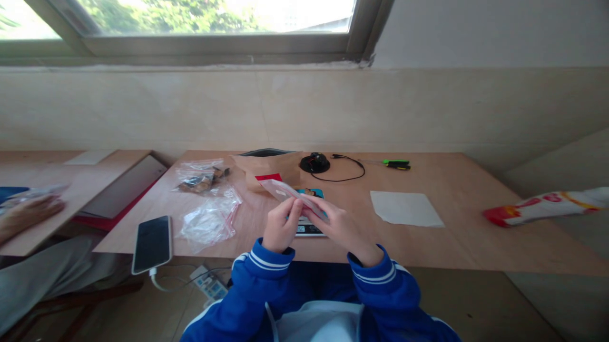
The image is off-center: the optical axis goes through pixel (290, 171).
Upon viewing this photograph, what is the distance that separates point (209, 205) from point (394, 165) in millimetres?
689

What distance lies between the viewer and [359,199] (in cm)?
48.6

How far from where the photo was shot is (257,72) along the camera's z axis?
1.357ft

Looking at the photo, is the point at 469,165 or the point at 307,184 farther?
the point at 469,165

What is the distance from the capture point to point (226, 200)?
0.484 meters

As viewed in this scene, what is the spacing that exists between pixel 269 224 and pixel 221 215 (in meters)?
0.264

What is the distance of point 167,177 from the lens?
1.827ft

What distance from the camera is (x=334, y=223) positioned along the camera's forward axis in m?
0.242

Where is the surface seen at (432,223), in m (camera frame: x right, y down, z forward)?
(0.391, 0.190, 0.419)

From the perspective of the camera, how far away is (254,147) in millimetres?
652

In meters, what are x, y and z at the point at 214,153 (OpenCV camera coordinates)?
(-0.344, -0.113, 0.689)

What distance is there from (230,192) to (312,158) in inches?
13.58

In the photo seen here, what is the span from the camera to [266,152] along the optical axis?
363 millimetres

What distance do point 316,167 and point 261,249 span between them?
16.51 inches

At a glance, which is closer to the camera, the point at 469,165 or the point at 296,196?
the point at 296,196

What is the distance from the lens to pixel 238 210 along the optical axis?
1.531 ft

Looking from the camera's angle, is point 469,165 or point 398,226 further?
point 469,165

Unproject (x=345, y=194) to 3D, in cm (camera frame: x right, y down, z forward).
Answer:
(18.2, 9.8, 50.1)

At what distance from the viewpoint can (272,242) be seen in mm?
239

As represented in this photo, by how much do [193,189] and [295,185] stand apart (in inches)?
13.54

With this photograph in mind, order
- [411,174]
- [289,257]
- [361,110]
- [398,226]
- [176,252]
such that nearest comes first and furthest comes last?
[289,257], [176,252], [398,226], [361,110], [411,174]

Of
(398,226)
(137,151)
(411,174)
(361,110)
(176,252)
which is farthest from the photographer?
(137,151)

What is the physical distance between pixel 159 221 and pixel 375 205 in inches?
24.96
